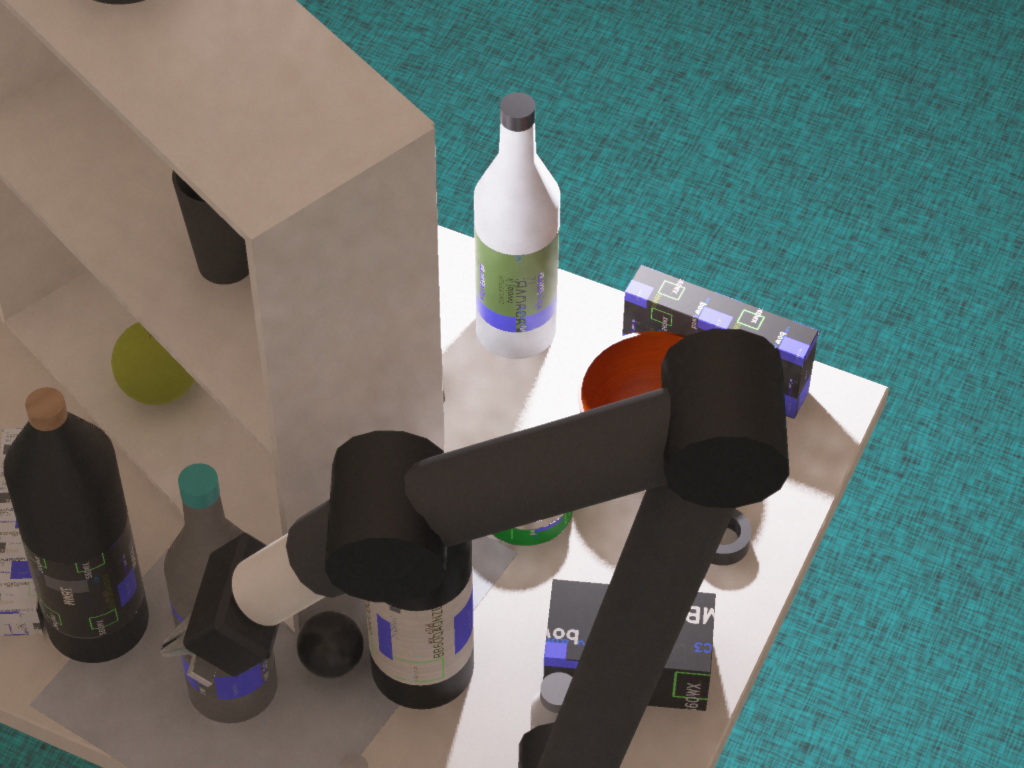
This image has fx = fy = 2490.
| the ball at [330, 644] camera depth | 2.1 m |
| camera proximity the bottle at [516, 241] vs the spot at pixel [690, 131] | the bottle at [516, 241] |
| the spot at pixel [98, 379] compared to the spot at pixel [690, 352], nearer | the spot at pixel [690, 352] |
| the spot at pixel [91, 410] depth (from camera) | 2.3 m |
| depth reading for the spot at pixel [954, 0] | 3.8 m |
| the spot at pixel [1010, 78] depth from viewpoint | 3.7 m |
